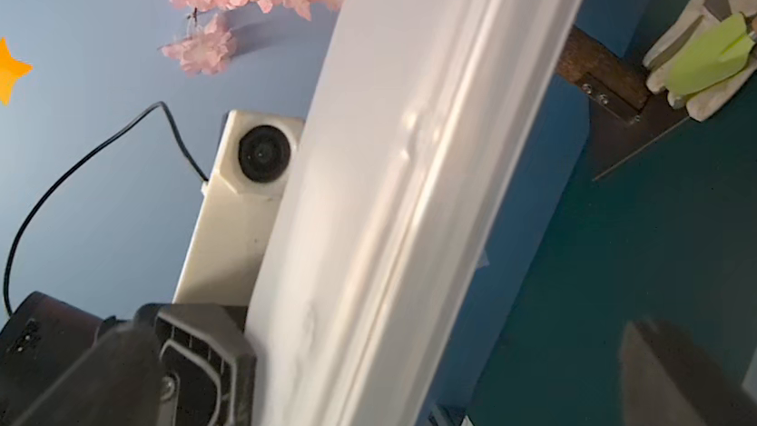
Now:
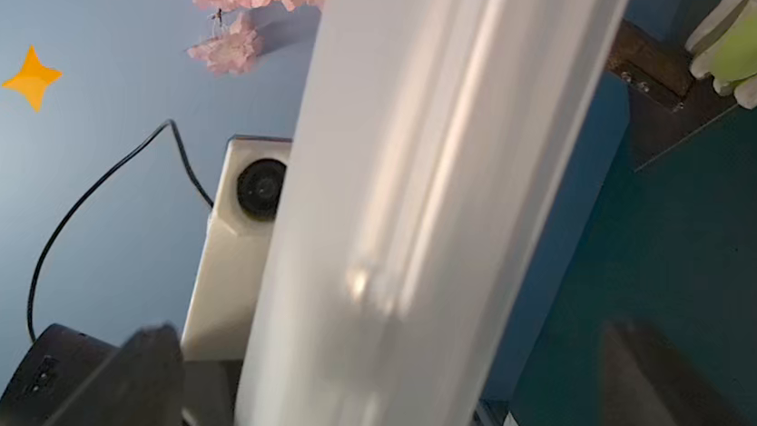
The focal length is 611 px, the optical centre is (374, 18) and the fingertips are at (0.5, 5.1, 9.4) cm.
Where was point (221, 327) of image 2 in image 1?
[218, 277]
